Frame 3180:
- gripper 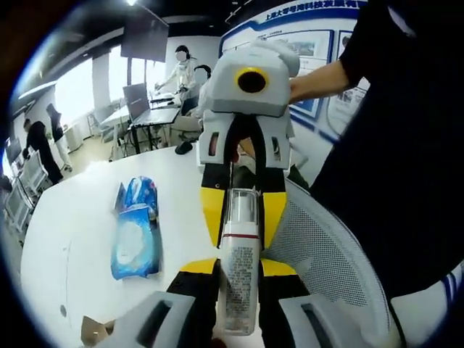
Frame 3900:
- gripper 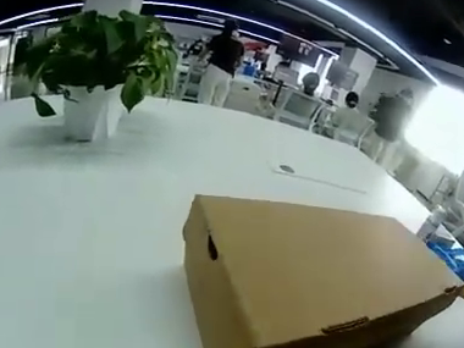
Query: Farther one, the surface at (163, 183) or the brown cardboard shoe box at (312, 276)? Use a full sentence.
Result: When the surface at (163, 183) and the brown cardboard shoe box at (312, 276) are compared by camera distance, the farther is the surface at (163, 183).
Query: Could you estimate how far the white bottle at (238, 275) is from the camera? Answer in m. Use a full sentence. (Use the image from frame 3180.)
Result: The range from the camera to the white bottle at (238, 275) is 0.090 meters.
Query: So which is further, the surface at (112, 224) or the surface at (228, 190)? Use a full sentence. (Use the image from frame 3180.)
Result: Out of the surface at (112, 224) and the surface at (228, 190), the one further from the camera is the surface at (112, 224).
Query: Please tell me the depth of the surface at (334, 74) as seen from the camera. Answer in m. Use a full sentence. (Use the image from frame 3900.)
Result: The camera depth at the surface at (334, 74) is 3.269 meters.
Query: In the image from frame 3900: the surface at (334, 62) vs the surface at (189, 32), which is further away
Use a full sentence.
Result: Between the surface at (334, 62) and the surface at (189, 32), the greater distance from the camera belongs to the surface at (189, 32).
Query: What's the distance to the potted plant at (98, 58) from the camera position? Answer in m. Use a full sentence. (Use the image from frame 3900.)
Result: The distance between the camera and the potted plant at (98, 58) comes out to 0.393 meters.
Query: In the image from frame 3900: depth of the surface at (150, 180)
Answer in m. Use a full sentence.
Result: Along the camera's viewing axis, the surface at (150, 180) is 0.422 meters out.
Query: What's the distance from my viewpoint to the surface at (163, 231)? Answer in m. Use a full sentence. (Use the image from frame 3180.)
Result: From where the picture was taken, the surface at (163, 231) is about 0.346 meters away.
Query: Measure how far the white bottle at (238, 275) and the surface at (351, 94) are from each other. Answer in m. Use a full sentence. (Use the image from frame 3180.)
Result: In the real scene, the white bottle at (238, 275) and the surface at (351, 94) are separated by 1.416 meters, point to point.
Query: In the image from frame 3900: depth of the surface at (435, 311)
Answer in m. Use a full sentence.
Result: Relative to the camera, the surface at (435, 311) sits at a depth of 0.182 meters.
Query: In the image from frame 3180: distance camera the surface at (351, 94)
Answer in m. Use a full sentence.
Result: Seen from the camera, the surface at (351, 94) lies at a depth of 0.799 meters.
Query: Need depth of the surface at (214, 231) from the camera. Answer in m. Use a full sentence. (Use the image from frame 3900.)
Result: The surface at (214, 231) sits 0.171 meters from the camera.
